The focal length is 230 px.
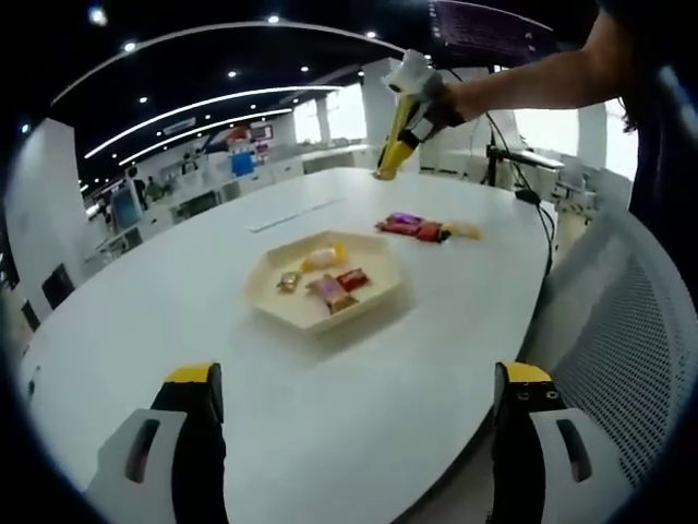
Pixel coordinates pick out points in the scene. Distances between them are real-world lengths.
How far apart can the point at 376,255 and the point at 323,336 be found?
16.0cm

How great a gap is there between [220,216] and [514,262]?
0.907m

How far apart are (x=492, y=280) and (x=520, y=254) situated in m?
0.111

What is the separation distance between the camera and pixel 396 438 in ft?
0.453

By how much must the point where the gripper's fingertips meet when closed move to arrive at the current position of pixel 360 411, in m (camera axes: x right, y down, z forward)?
(0.005, 0.068, 0.038)

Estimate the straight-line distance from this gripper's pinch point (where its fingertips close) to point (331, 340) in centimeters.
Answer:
11.5

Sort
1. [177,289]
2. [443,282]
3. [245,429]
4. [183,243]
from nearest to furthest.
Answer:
[245,429], [443,282], [177,289], [183,243]

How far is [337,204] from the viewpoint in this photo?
649 mm

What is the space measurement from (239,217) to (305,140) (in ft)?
17.707

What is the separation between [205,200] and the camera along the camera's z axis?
2.481m

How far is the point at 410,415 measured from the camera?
154 millimetres

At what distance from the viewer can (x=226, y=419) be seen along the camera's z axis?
0.151 meters

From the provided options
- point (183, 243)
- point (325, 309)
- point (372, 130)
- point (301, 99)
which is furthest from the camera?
point (301, 99)

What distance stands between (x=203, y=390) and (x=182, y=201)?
2.473 m

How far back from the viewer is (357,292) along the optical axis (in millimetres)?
289

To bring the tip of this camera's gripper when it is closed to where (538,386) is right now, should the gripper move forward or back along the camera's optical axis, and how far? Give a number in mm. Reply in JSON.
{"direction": "back", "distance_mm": 59}

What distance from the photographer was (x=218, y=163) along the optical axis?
6.471ft

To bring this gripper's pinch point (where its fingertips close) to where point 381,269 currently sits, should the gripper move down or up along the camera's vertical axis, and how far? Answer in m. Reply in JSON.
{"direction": "up", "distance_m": 0.046}

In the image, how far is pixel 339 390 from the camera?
18.2 cm

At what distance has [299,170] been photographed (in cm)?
252.0

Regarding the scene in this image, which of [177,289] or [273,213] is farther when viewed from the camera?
[273,213]

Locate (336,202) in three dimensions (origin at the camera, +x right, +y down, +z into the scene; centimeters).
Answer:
(-6.1, -18.9, 66.6)

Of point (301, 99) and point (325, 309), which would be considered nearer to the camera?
point (325, 309)

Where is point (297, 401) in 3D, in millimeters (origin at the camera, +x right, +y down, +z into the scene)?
(-53, 119, 173)

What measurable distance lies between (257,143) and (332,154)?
271.7 cm

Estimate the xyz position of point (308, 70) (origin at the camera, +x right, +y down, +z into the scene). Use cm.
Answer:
(-111.7, -446.6, 376.2)

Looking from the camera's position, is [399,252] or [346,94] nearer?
[399,252]
